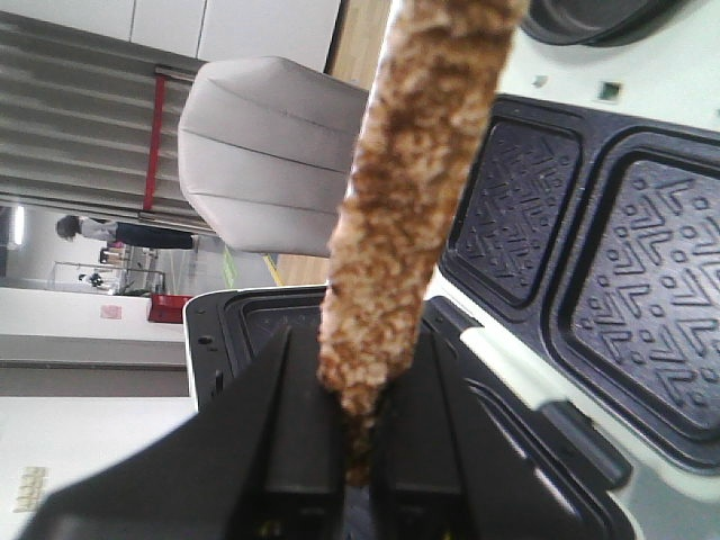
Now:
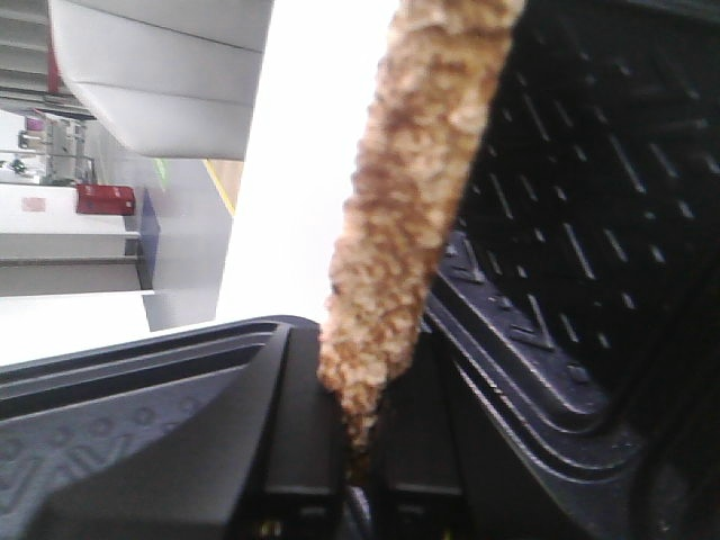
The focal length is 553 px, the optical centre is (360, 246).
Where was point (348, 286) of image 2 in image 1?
moved
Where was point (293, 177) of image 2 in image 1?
hidden
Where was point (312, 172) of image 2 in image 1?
hidden
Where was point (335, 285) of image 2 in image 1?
moved
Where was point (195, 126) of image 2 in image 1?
[281, 227]
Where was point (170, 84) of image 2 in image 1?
[264, 196]
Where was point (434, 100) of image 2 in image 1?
moved
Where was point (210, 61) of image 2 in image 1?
[296, 177]
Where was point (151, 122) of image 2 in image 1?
[248, 224]
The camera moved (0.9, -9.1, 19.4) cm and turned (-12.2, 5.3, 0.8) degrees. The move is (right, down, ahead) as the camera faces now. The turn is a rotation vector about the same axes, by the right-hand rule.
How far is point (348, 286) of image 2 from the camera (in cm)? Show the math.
Same point in image 1: it moved, so can't triangulate
Depth by eye ≈ 8.6 cm
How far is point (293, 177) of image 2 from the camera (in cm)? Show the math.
Same point in image 1: hidden, so can't triangulate
Depth by eye ≈ 44.7 cm
